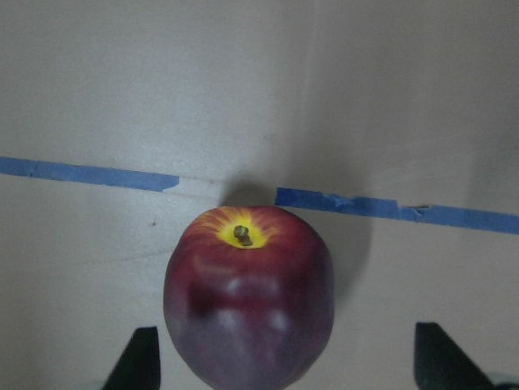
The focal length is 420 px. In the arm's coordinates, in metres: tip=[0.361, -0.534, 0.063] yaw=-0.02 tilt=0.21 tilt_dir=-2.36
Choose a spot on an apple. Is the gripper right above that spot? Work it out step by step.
Apple: at (248, 293)
Going straight down, the gripper lands at: (284, 334)
Error right in the picture ≈ -0.013 m
Error up in the picture ≈ 0.017 m
Picture right, in the arm's axes = (cos(yaw), sin(yaw)) = (cos(-0.02), sin(-0.02)) = (1.000, -0.020)
Picture up, in the arm's axes = (-sin(yaw), cos(yaw)) = (0.020, 1.000)
Move = error right · picture right + error up · picture up = -0.013 · (1.000, -0.020) + 0.017 · (0.020, 1.000) = (-0.013, 0.017) m
New position = tip + move = (0.361, -0.534) + (-0.013, 0.017) = (0.348, -0.517) m
Length of the move = √((-0.013)² + 0.017²) = 0.021 m
Lined up (within 0.02 m)? 0.021 ≥ 0.02, so no
